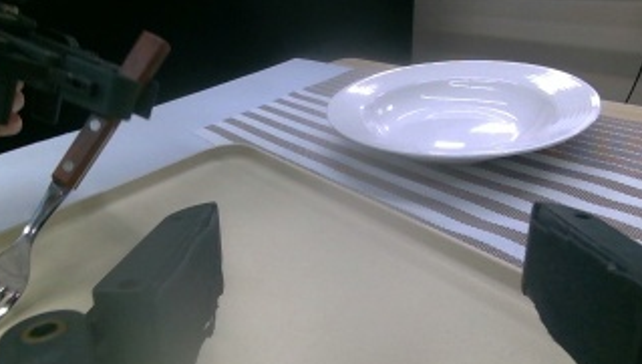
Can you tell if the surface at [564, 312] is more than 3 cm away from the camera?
yes
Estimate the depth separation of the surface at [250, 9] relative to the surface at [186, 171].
57.4 cm
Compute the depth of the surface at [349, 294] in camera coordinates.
22.4 cm
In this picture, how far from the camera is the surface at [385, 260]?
24.2 cm
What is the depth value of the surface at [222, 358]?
19.9 cm
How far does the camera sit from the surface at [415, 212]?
28.4 cm
